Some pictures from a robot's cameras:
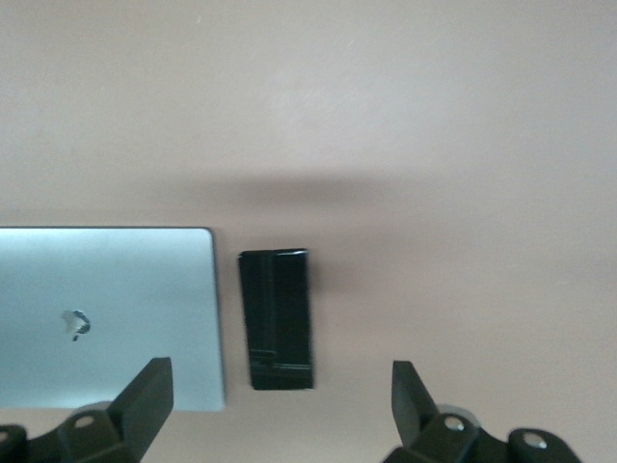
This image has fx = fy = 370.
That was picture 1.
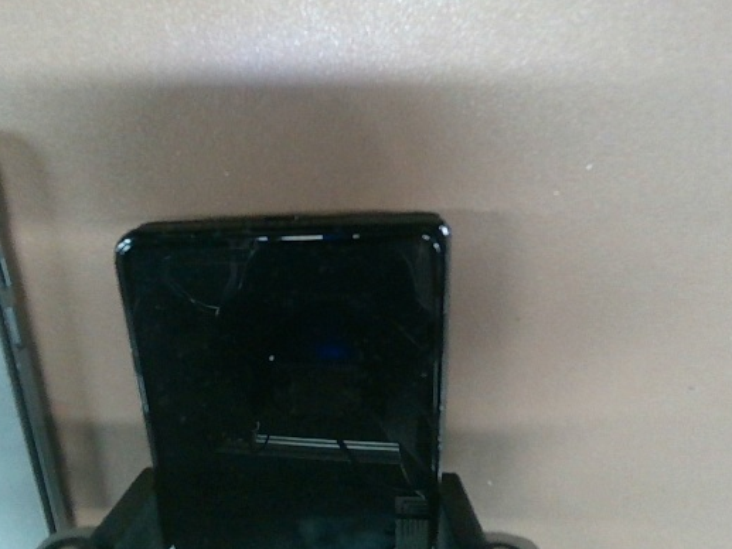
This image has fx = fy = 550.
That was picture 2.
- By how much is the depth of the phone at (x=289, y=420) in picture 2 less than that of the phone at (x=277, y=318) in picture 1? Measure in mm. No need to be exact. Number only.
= 266
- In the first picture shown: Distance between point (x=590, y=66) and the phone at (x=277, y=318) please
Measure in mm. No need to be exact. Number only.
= 383
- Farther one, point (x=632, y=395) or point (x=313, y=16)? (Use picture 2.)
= point (x=632, y=395)
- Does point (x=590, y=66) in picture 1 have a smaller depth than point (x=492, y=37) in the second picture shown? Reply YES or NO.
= NO
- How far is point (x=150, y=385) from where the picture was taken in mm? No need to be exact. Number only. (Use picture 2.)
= 127
